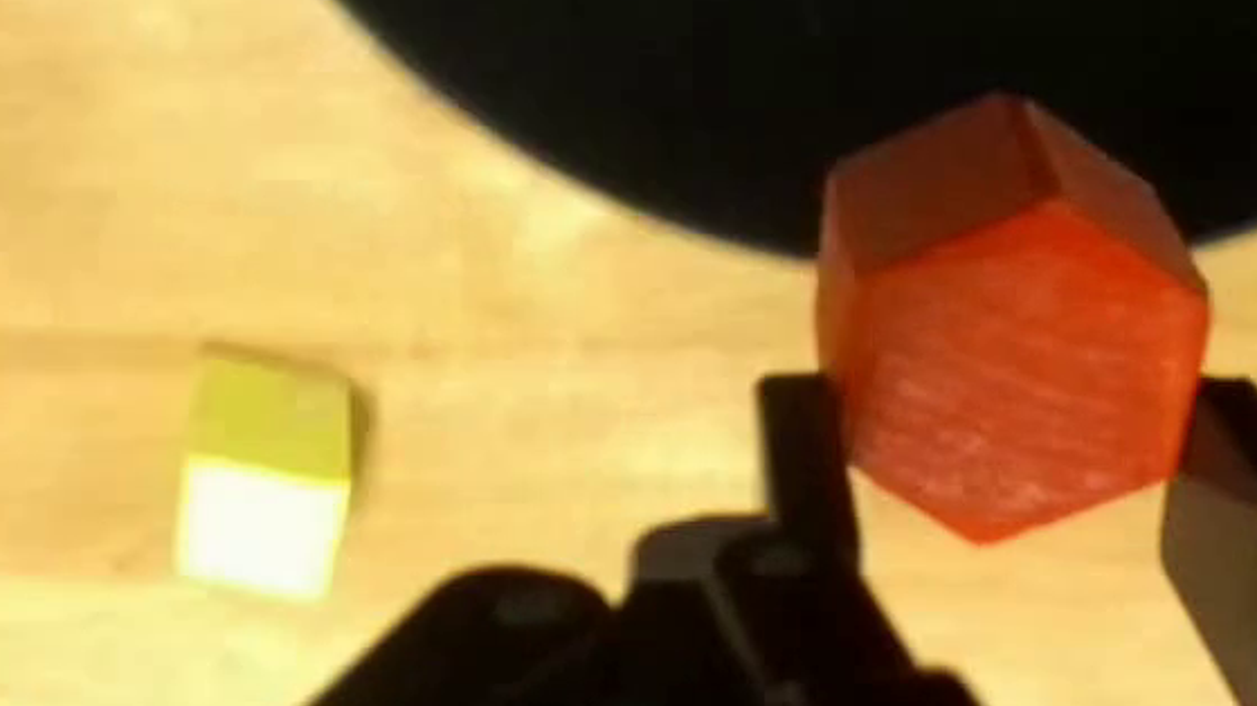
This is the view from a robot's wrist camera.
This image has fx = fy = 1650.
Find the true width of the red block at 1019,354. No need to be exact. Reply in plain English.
About 0.04 meters, judging by the image.

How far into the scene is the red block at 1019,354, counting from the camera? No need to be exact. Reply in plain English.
I'd say 0.16 meters.

